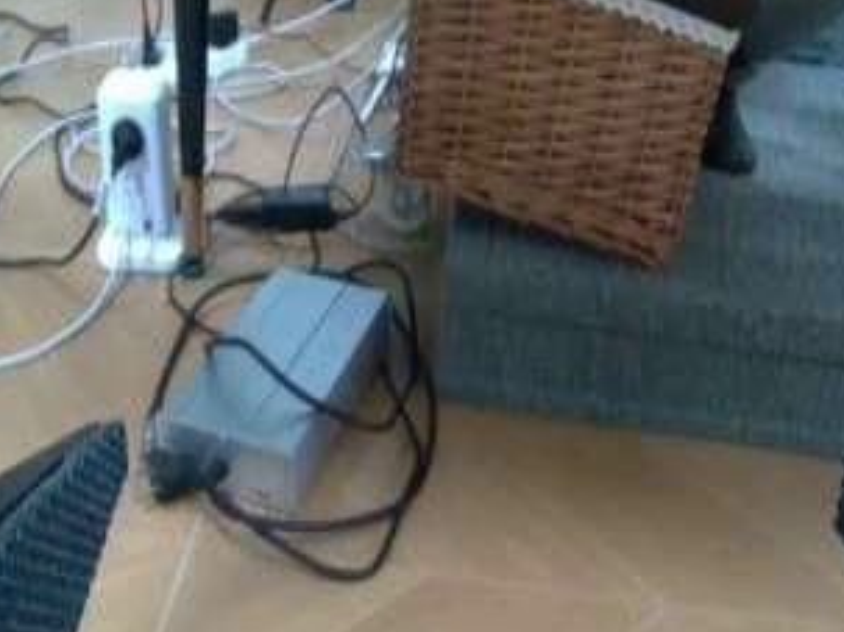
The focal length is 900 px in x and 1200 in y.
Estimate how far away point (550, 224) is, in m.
0.868
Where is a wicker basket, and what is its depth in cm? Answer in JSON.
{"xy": [564, 93], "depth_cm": 81.8}
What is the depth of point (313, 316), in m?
0.893
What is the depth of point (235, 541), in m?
0.734
